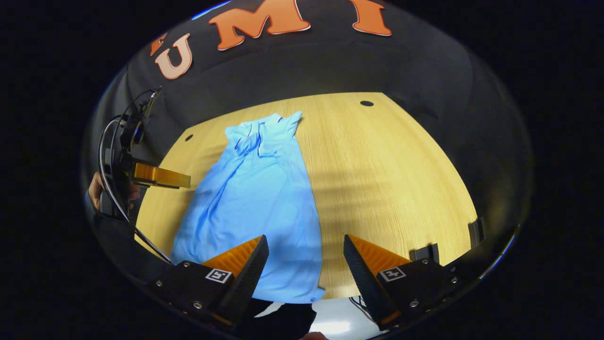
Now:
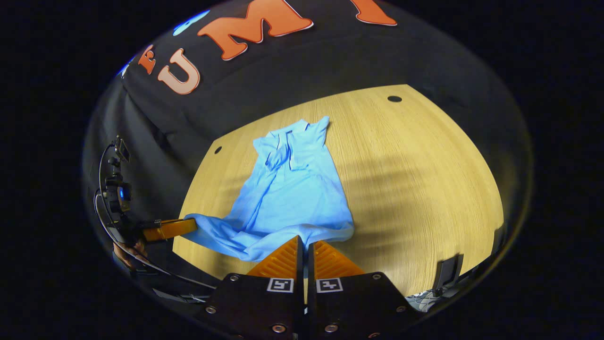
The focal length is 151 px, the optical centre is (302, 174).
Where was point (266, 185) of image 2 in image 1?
[233, 170]
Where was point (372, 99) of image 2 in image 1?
[345, 102]
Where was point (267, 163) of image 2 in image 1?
[236, 148]
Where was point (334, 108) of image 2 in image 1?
[307, 107]
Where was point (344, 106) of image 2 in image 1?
[318, 106]
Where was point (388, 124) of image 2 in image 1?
[357, 123]
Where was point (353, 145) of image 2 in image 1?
[321, 138]
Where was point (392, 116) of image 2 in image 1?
[362, 118]
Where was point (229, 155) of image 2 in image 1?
[198, 143]
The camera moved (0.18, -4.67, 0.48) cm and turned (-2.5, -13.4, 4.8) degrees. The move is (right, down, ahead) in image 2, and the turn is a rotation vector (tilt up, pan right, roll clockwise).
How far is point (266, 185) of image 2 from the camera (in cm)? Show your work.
Same point in image 1: (233, 170)
Lens distortion: too large to triangulate
Estimated depth ≈ 34.5 cm
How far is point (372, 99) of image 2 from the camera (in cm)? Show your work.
Same point in image 1: (345, 102)
Lens distortion: too large to triangulate
Estimated depth ≈ 43.3 cm
